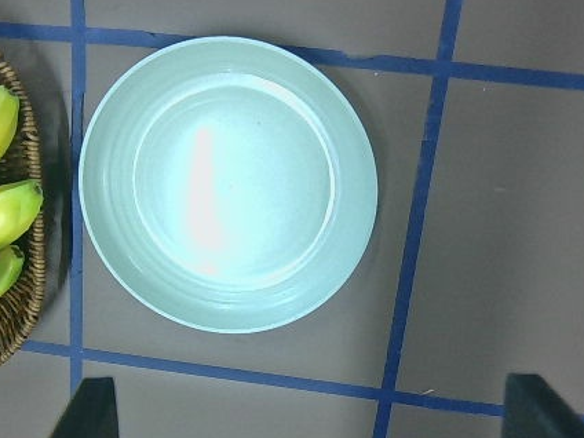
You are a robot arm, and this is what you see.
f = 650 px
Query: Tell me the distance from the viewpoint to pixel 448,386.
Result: 47.2 centimetres
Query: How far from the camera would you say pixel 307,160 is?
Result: 42.7 centimetres
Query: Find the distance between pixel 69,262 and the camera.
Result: 46.6 centimetres
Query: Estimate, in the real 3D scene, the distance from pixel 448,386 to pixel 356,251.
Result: 13.2 centimetres
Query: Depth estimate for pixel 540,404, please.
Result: 12.8 centimetres
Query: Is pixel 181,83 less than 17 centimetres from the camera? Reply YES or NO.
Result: NO
